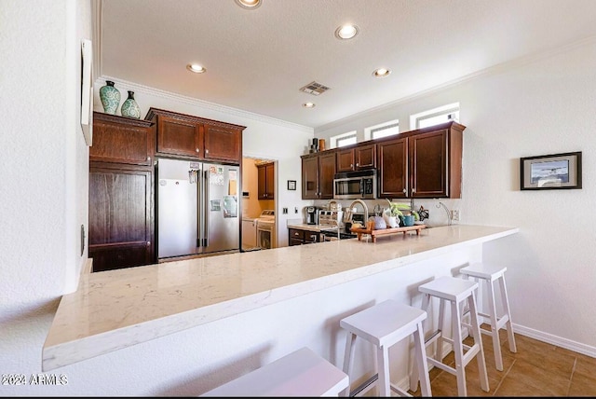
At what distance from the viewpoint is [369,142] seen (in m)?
3.62

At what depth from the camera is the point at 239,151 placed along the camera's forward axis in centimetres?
342

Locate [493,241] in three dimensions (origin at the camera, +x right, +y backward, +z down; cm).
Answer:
(203, -274, 44)

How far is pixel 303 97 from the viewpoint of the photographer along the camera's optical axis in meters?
3.39

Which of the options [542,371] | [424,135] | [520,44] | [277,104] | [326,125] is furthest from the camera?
[326,125]

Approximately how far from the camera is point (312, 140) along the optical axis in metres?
4.88

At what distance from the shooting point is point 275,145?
4395 millimetres

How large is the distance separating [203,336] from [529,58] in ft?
11.2

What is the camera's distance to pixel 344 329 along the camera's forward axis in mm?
1320

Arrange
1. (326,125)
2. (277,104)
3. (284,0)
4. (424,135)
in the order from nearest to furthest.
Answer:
(284,0) → (424,135) → (277,104) → (326,125)

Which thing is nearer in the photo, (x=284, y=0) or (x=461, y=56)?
(x=284, y=0)

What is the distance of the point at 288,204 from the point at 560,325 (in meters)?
3.53

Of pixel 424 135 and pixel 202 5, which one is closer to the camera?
pixel 202 5

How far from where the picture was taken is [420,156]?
3.05m

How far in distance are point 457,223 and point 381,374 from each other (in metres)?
2.44

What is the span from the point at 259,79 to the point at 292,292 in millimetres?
2620

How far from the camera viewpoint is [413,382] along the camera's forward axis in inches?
64.8

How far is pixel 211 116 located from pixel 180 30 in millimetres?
1641

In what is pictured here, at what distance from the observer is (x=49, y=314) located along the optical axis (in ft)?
2.44

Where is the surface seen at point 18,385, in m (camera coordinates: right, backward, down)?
(-0.73, -0.69, 0.49)

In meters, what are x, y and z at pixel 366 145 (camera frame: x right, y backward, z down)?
(0.95, -3.67, -0.75)

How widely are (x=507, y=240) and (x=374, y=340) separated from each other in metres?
2.35

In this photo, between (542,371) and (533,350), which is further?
(533,350)
